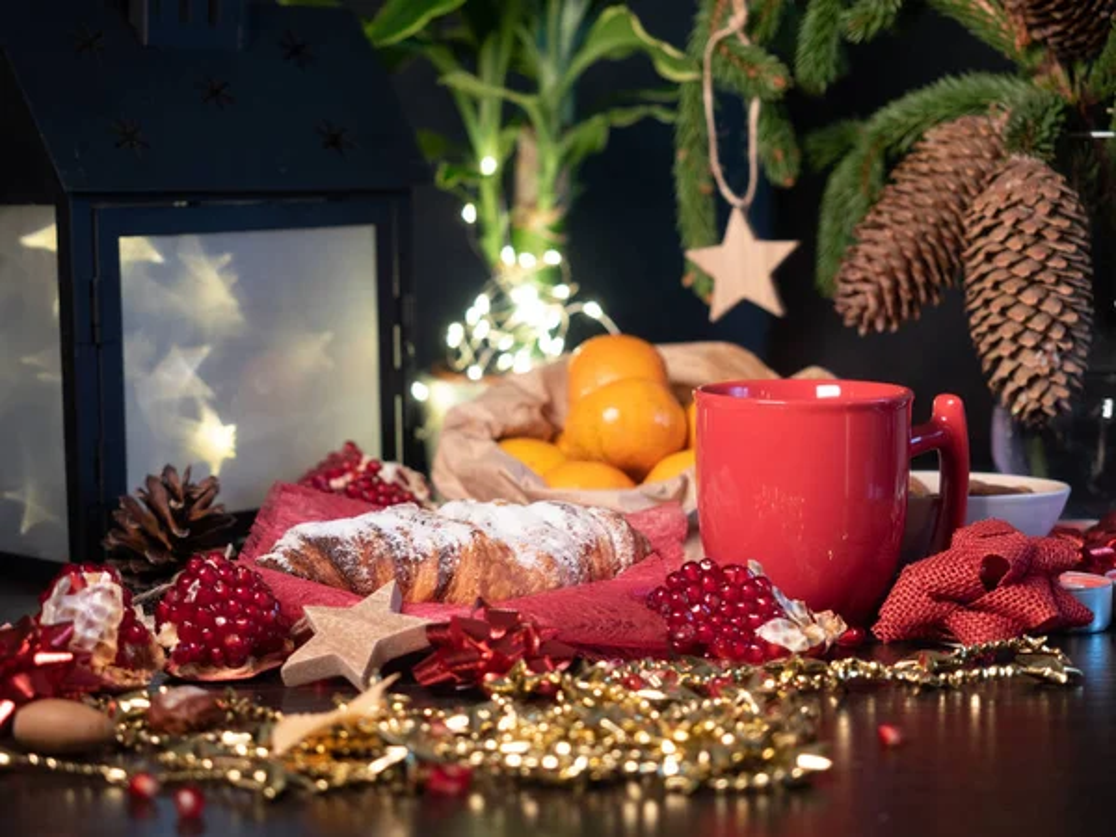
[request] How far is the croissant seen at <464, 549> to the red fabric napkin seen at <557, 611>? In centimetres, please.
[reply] 6.2cm
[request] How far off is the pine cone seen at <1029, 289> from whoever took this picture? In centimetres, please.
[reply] 119.8cm
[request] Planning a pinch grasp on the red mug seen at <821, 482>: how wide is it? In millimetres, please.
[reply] 95mm
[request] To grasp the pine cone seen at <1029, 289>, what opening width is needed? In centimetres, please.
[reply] 6.1cm
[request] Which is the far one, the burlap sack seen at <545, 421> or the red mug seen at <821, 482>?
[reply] The burlap sack
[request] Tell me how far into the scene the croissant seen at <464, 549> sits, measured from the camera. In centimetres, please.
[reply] 107.1cm
